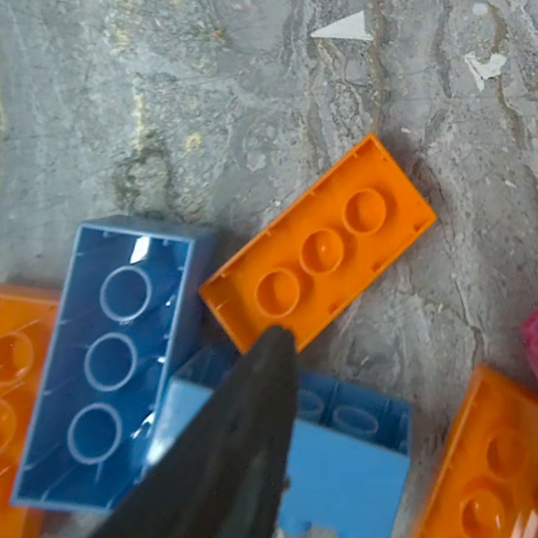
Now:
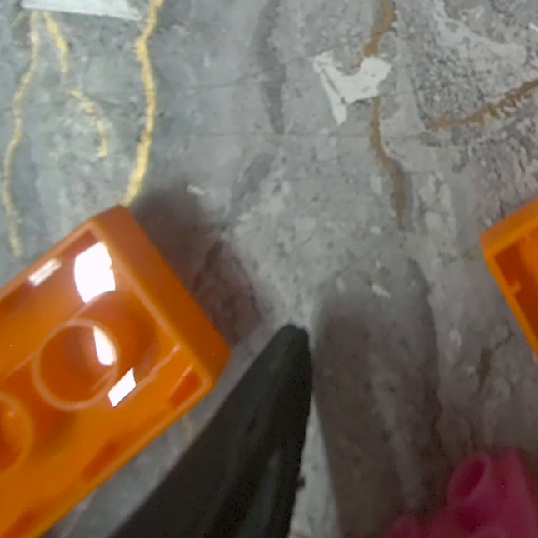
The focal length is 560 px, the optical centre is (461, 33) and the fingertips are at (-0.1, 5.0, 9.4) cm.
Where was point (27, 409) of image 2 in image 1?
[341, 236]
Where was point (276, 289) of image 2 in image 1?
[452, 184]
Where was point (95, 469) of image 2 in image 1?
[367, 277]
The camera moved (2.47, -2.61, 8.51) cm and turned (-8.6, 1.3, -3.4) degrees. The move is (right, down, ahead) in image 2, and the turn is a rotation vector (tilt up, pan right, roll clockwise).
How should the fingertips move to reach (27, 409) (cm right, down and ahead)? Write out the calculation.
In image 1: (341, 236)
Lens distortion: small
With the camera's turn undone = (341, 236) rotated by (8.6, -1.3, 3.4) degrees = (324, 139)
Shift in x = 324 − 27 = 297 px
Pixels from centre = 324 − 461 = -137 px
Depth = (focal length × move right − pixels from centre × move ahead) / shift = (560 × 2.47 − (-137) × 8.51) / 297 = (1383.2 − (-1165.87)) / 297 = 2549.07 / 297 = 8.6 cm
Right of the camera ≈ -6.7 cm
Down from the camera ≈ 5.4 cm
Offset = (right, down, depth) − fingertips = (-6.7, 5.4, 8.6) − (-0.1, 5.0, 9.4) = (-6.6, 0.4, -0.8) cm
If I closed now, would that point be between the fingertips? no
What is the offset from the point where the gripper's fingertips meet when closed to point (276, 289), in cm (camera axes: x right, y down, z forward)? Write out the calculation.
In image 1: (452, 184)
Lens distortion: small
With the camera's turn undone = (452, 184) rotated by (8.6, -1.3, 3.4) degrees = (433, 96)
Shift in y = 96 − 289 = -193 px
Pixels from centre = 96 − 33 = 63 px
Depth = (focal length × move down − pixels from centre × move ahead) / shift = (560 × (-2.61) − 63 × 8.51) / (-193) = (-1461.6 − 536.13) / (-193) = -1997.73 / (-193) = 10.4 cm
Right of the camera ≈ -3.4 cm
Down from the camera ≈ 4.4 cm
Offset = (right, down, depth) − fingertips = (-3.4, 4.4, 10.4) − (-0.1, 5.0, 9.4) = (-3.3, -0.6, 1.0) cm
If I closed now, would that point be between the fingertips? maybe
